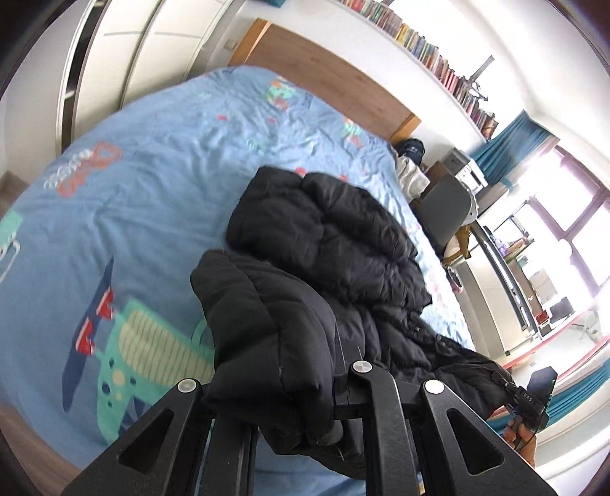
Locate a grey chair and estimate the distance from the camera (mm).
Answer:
(446, 206), 1467 mm

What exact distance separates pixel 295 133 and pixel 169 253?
86.6cm

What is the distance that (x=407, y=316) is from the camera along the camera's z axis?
455 millimetres

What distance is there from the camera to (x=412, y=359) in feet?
1.208

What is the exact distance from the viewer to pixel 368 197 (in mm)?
532

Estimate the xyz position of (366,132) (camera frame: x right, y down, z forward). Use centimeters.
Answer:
(42.5, -95.1, 154.8)

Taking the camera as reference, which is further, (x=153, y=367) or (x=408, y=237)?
(x=408, y=237)

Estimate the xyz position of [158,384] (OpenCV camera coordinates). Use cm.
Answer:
(-18.2, 15.0, 20.8)

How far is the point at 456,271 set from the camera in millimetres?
2036

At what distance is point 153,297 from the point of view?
267 millimetres

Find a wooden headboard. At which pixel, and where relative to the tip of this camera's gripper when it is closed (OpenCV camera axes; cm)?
(324, 65), offset (11.1, -149.2, 118.2)

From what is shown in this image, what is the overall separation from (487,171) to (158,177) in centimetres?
266.7

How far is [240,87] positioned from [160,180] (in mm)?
1036

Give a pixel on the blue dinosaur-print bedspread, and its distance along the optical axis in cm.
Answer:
[126,214], 30.4 cm

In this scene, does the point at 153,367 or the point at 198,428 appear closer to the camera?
the point at 198,428

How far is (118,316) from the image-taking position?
226 mm

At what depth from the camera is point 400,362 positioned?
35.8cm

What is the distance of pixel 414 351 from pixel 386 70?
196.9 centimetres

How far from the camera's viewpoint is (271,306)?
0.311 feet

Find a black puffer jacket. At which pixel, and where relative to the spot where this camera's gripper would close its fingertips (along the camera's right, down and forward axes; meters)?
(328, 237), offset (0.032, -0.072, 0.272)

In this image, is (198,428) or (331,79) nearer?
(198,428)
